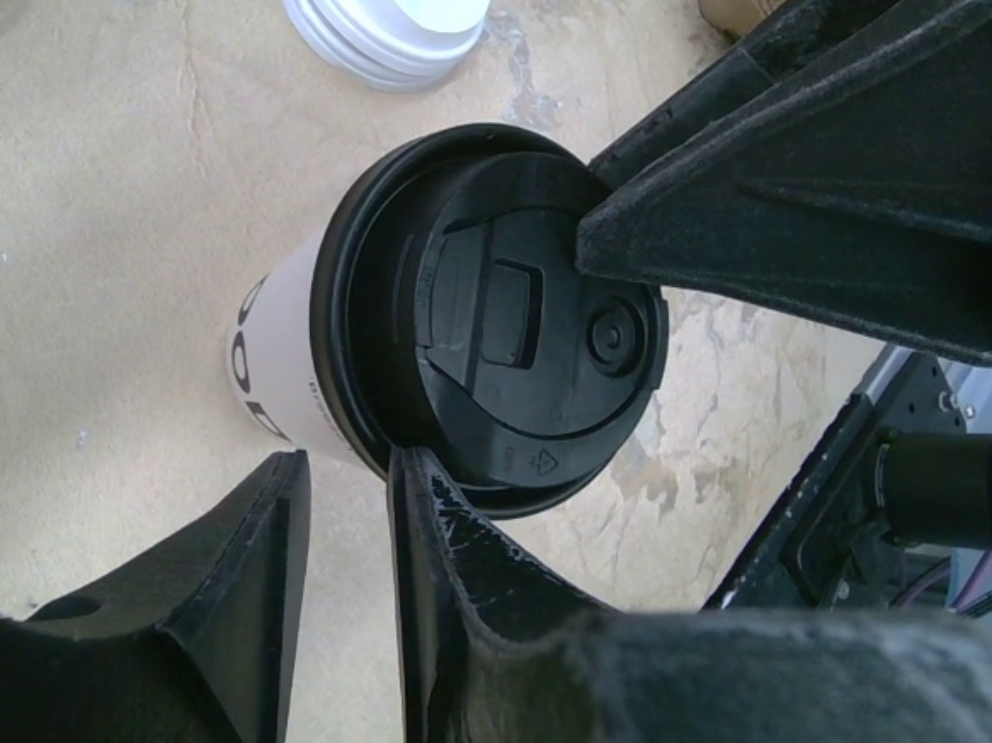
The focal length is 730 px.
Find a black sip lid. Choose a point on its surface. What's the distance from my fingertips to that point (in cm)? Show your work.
Where the fingertips would meet: pixel (351, 466), depth ≈ 14.8 cm
Black sip lid: pixel (507, 347), depth ≈ 15.0 cm
Ahead = object depth - fingertip depth = 15.0 - 14.8 = 0.2 cm
Right of the fingertips ≈ 3.2 cm
Down from the fingertips ≈ -2.4 cm
Total distance = √(ahead² + right² + down²) = √(0.2² + 3.2² + (-2.4)²) = 4.0 cm
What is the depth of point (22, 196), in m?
0.221
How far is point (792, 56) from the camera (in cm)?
14.1
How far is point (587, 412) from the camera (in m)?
0.159
